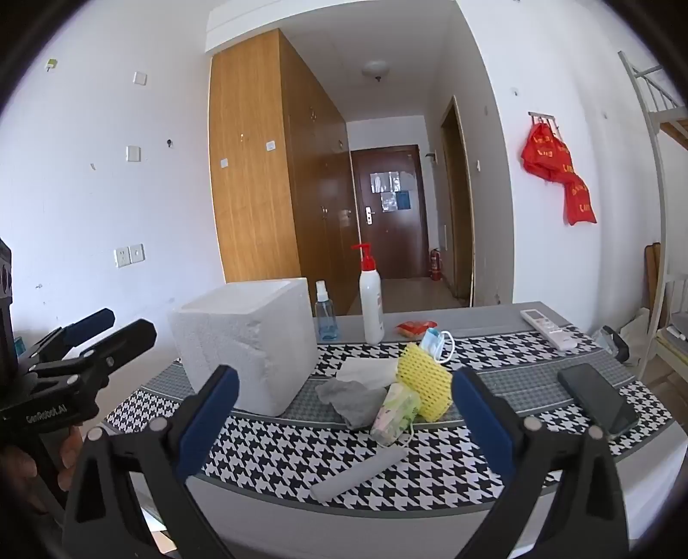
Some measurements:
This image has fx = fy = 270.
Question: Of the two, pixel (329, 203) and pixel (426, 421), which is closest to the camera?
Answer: pixel (426, 421)

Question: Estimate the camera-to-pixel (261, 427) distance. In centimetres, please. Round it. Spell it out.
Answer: thirty-two centimetres

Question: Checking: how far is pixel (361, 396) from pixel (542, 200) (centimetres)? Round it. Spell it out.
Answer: one hundred forty-eight centimetres

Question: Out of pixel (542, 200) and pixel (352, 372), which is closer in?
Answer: pixel (352, 372)

